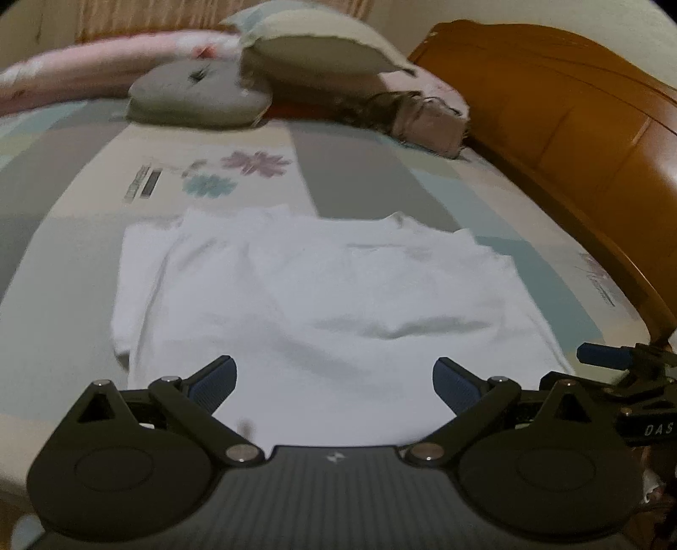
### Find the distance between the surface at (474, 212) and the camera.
0.541 m

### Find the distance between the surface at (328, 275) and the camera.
0.280 m

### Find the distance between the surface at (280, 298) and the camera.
0.247 m

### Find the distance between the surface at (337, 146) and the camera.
0.595 m

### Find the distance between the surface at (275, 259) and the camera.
0.277 m

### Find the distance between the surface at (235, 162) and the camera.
0.443 m

